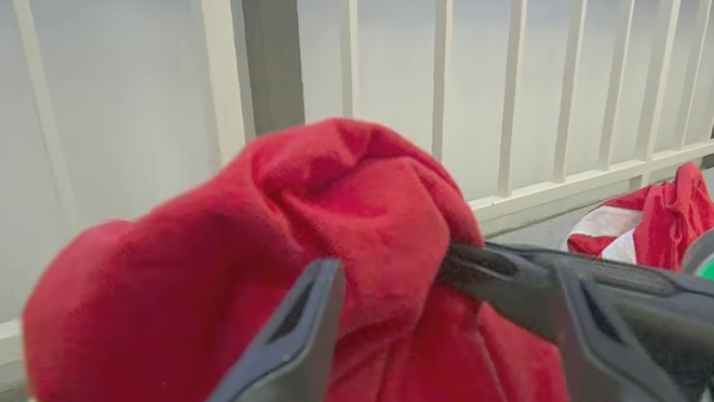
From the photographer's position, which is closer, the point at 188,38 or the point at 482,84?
the point at 188,38

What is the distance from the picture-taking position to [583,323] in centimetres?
8.4

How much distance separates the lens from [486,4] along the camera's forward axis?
1.086 metres

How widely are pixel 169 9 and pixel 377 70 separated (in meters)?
0.378

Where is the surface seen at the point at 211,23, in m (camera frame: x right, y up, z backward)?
(-0.174, 0.215, -0.691)

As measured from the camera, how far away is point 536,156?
1255mm

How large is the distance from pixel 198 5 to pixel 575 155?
98.4 centimetres

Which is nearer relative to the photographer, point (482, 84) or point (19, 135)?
point (19, 135)

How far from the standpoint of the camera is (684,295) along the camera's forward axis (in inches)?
4.43

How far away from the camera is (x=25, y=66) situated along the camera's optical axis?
60.0 cm

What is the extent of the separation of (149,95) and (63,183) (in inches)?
11.54

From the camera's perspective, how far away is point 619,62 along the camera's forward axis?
4.070 feet

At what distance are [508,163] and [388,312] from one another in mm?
1022

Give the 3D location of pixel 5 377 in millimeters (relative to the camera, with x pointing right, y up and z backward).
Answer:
(-545, -277, -863)

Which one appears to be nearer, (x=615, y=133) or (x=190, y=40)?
(x=190, y=40)

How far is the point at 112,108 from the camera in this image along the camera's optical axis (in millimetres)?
886

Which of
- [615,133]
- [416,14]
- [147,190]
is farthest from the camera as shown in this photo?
[615,133]

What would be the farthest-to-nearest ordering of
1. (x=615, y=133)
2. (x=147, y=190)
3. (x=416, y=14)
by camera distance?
1. (x=615, y=133)
2. (x=416, y=14)
3. (x=147, y=190)

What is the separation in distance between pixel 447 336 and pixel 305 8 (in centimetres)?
91.1

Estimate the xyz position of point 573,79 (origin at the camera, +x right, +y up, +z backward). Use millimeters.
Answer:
(477, 269, -1143)

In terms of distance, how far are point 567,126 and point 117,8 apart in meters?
0.899

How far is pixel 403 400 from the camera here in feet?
0.394

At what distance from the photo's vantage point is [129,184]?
3.038 feet
